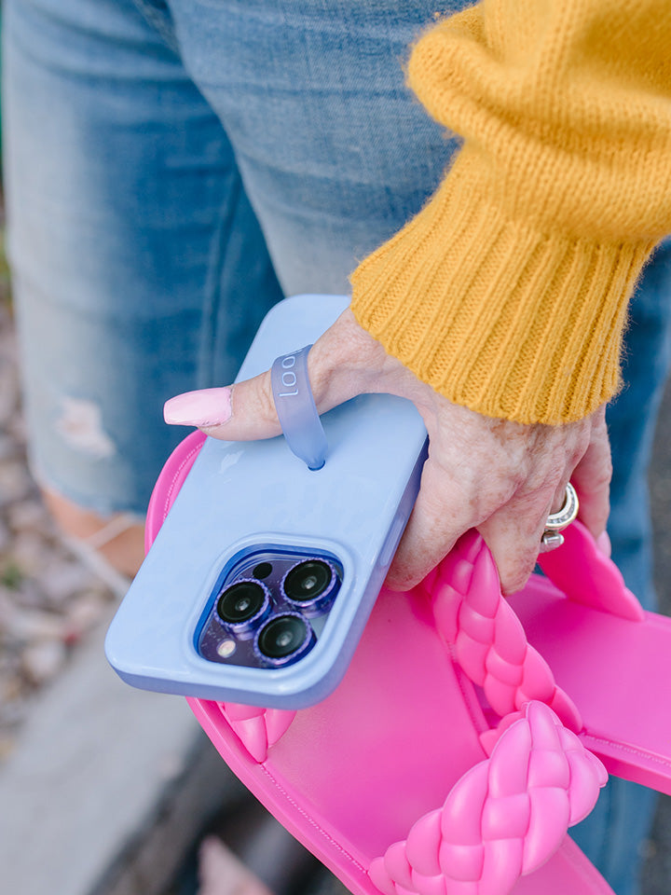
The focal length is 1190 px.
Is pixel column 585, row 493 more in the foreground than pixel column 184, row 674?
a: No
b: Yes
-> a
Depth of the smartphone from the viewer?
a: 15.9 in
b: 8.4 in
-> a
Please tell me the depth of the knit sweater cuff at column 500, row 306 as seen from the camera.
a: 15.1 in
b: 8.3 in
-> a
From where this photo was taken, how far away is pixel column 517, row 142?
a: 6.9 in
b: 1.7 in
c: 14.1 in
d: 3.4 in
-> c
